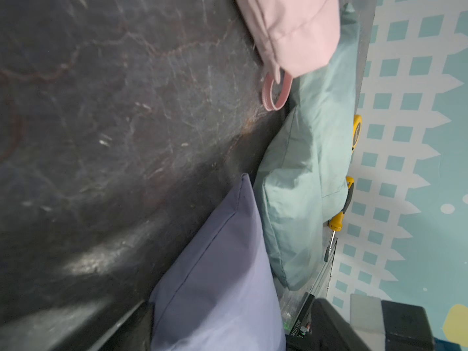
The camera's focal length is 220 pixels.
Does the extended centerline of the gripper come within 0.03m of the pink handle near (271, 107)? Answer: no
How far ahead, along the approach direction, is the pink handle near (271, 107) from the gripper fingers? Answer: 0.091m
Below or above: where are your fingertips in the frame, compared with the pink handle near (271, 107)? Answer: below
